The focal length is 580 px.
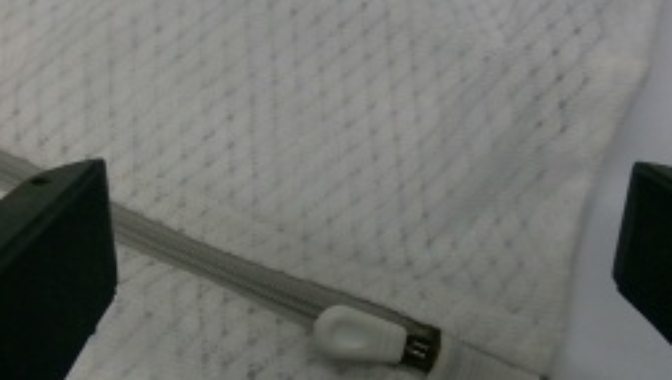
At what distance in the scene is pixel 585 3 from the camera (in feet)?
0.528

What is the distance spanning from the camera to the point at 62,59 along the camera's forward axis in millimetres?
164

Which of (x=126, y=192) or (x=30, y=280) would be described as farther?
(x=126, y=192)

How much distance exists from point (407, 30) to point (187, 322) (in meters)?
0.102

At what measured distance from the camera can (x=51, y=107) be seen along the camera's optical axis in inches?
6.33

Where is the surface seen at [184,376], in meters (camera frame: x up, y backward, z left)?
(-0.045, -0.141, 0.037)

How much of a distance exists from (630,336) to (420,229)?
2.25 inches

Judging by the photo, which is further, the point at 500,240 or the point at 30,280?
the point at 500,240

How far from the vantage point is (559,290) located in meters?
0.144

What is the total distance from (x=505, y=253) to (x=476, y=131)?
3.4cm

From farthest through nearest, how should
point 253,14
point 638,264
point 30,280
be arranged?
point 253,14
point 638,264
point 30,280

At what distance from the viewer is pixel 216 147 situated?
0.525 feet

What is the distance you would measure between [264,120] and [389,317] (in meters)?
0.065

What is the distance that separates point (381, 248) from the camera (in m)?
0.151

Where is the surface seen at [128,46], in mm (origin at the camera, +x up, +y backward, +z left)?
(43, -167, 62)

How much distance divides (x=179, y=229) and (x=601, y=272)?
4.33 inches

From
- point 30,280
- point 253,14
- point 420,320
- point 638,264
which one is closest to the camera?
point 30,280

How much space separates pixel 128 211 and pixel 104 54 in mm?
49

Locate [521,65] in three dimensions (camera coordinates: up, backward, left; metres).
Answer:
(0.034, -0.157, -0.050)

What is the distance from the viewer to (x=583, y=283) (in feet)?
0.495

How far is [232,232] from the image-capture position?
15.3 centimetres

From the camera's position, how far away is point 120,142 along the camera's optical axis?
0.160 metres
